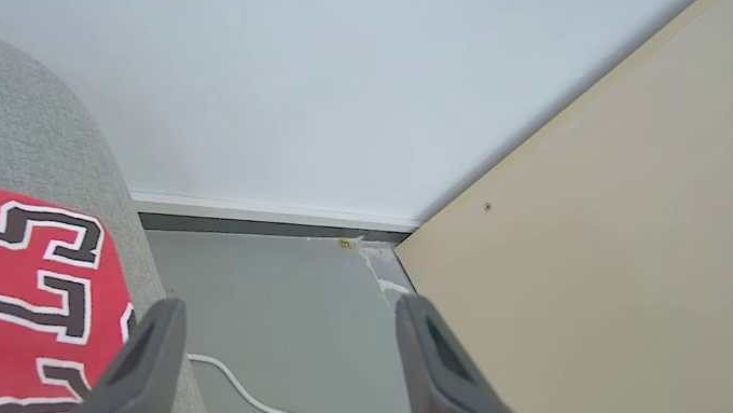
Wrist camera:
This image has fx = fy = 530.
Need depth of the surface at (731, 198) from the camera. The depth is 60.9 centimetres.
For this image, determine the depth of the surface at (167, 68). The surface at (167, 68) sits about 51.1 centimetres away.
What's the camera's distance to the surface at (710, 74)? About 64.8 centimetres from the camera.
